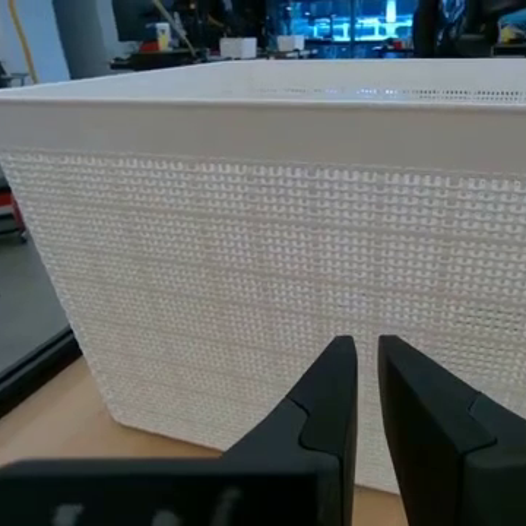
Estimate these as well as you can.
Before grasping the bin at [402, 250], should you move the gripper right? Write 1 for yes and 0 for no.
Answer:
1
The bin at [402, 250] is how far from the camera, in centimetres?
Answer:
roughly 18.3 cm
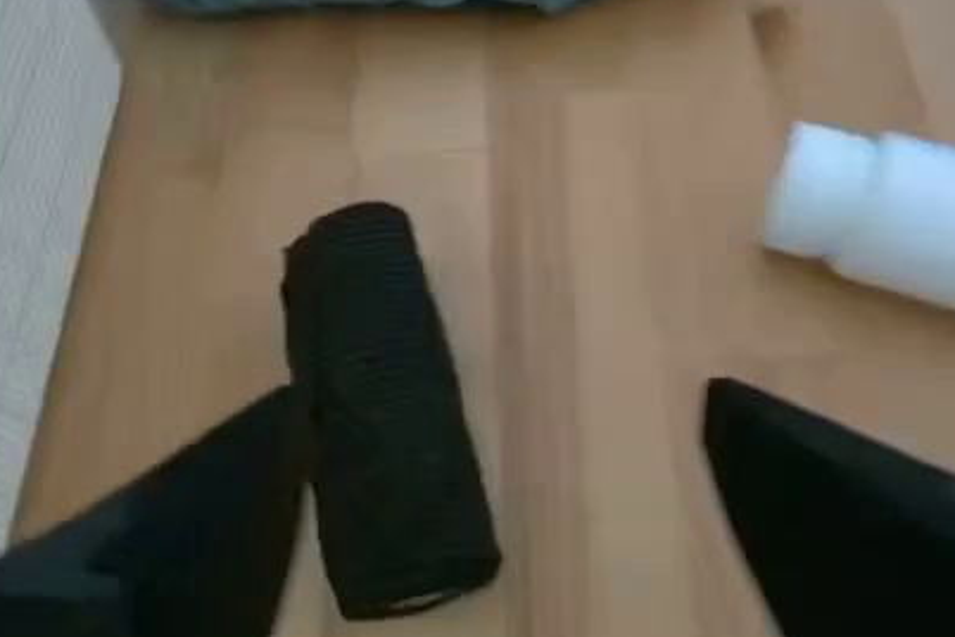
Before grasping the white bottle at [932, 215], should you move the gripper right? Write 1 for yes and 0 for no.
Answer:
1
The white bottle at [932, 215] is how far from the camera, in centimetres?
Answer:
roughly 18.1 cm
